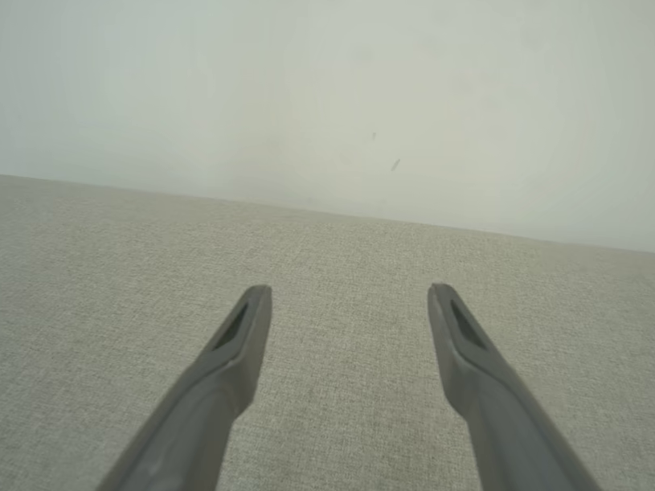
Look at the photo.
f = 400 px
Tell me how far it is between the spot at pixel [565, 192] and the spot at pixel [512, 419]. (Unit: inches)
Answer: The 3D distance between the spot at pixel [565, 192] and the spot at pixel [512, 419] comes to 19.8 in.
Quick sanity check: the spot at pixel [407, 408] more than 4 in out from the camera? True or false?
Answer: true
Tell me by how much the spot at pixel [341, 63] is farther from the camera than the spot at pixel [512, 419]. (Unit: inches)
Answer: From the viewpoint, the spot at pixel [341, 63] is farther than the spot at pixel [512, 419] by approximately 15.7 in.
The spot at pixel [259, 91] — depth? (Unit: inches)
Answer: The spot at pixel [259, 91] is at a depth of 19.9 in.
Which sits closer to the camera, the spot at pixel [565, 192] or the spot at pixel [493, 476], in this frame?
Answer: Between the spot at pixel [493, 476] and the spot at pixel [565, 192], the nearer to the camera turns out to be the spot at pixel [493, 476].
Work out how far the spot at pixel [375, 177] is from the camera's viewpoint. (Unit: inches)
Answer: The camera depth at the spot at pixel [375, 177] is 20.8 in.
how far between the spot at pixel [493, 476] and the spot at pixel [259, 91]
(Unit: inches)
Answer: Measured point to point, the spot at pixel [493, 476] and the spot at pixel [259, 91] are 20.2 in apart.
